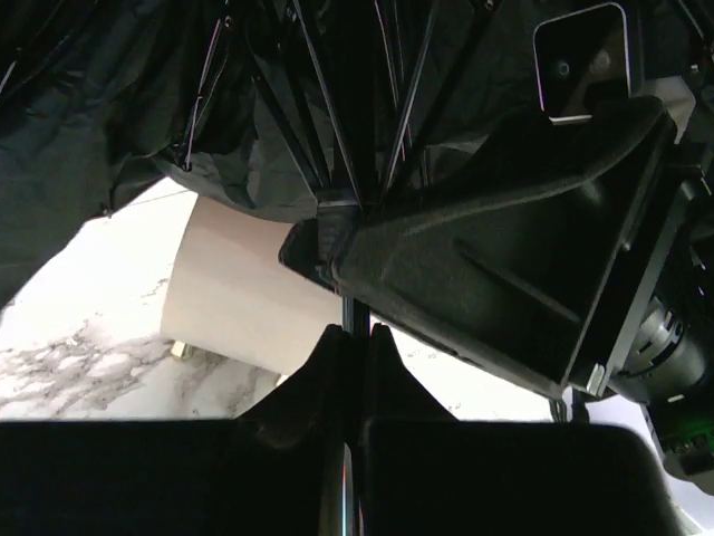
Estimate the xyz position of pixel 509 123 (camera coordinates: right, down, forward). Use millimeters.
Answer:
(62, -58, 192)

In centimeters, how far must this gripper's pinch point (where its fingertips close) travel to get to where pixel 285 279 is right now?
30.2

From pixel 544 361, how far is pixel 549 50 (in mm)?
134

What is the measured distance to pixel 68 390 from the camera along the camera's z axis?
1.636 ft

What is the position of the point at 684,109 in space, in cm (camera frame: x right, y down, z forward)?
(12.5, -6.0, 17.7)

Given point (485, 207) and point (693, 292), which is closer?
point (485, 207)

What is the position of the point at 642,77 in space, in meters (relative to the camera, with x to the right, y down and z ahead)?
(0.110, -0.073, 0.179)

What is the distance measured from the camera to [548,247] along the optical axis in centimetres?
14.1

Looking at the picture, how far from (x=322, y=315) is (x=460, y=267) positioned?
339 mm

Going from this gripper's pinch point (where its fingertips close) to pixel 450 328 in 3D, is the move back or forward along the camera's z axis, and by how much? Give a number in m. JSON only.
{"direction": "back", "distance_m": 0.023}

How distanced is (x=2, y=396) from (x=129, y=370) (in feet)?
0.363

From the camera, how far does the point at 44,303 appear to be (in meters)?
0.548

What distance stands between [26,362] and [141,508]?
1.881 ft

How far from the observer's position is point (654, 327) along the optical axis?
178 millimetres

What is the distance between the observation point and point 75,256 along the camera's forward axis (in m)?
0.602

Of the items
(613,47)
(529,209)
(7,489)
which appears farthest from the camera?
(613,47)

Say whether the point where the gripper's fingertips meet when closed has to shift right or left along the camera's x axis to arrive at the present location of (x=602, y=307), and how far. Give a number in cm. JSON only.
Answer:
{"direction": "right", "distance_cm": 7.8}

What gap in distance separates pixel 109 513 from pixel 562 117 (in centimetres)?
21.2

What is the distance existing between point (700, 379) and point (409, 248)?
0.591 feet

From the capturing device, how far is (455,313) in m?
0.127

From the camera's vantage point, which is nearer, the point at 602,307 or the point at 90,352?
the point at 602,307

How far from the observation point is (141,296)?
603 millimetres

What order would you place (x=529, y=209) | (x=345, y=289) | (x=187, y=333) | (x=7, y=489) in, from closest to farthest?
(x=7, y=489) → (x=345, y=289) → (x=529, y=209) → (x=187, y=333)

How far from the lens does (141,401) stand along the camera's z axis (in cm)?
52.1

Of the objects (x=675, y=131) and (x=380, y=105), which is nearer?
(x=380, y=105)

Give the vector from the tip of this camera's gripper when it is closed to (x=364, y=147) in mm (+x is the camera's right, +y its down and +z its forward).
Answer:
(1, -48, -37)

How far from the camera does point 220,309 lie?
460 millimetres
